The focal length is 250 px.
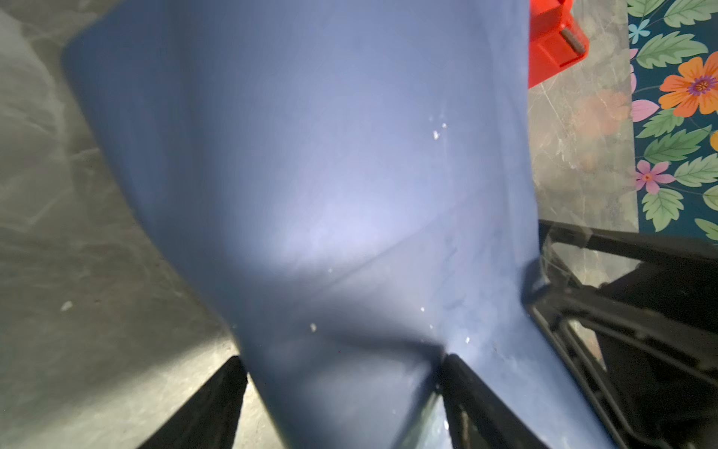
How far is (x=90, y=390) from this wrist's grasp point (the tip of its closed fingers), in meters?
0.103

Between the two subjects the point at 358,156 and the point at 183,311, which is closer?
the point at 358,156

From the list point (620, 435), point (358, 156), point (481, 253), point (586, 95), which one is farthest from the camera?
point (586, 95)

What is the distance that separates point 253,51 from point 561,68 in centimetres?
23.6

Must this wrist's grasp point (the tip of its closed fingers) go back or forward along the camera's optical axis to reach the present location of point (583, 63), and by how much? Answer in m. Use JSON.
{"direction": "forward", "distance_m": 0.239}

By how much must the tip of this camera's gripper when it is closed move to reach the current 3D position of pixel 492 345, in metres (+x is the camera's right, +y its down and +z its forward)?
(0.059, -0.007, 0.004)

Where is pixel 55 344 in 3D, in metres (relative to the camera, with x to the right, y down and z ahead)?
(-0.111, 0.043, 0.096)

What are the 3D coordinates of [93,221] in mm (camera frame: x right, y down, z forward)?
(-101, -2, 100)

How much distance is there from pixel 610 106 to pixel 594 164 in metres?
0.108

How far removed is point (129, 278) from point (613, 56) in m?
0.642

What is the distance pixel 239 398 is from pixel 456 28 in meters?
0.126

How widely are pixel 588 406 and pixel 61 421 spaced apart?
22.2cm

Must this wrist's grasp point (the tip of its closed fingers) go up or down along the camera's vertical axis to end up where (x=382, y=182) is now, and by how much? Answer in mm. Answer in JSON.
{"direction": "up", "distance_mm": 60}

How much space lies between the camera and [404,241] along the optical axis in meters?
0.062

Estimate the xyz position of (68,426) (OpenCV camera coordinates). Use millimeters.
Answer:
(-109, 74, 98)

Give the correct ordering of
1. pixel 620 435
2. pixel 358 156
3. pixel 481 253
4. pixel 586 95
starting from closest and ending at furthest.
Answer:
pixel 358 156 → pixel 481 253 → pixel 620 435 → pixel 586 95

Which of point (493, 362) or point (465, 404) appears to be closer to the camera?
point (465, 404)

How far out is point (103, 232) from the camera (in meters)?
0.102

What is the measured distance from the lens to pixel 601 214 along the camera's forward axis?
1.249ft

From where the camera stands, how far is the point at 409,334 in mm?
75

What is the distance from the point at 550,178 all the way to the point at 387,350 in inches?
13.01

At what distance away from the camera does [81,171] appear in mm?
98

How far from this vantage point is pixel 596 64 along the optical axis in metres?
0.355

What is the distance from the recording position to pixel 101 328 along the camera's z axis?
0.102m

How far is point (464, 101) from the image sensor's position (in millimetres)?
66

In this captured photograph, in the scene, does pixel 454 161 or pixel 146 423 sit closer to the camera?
pixel 454 161

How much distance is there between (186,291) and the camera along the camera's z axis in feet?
0.382
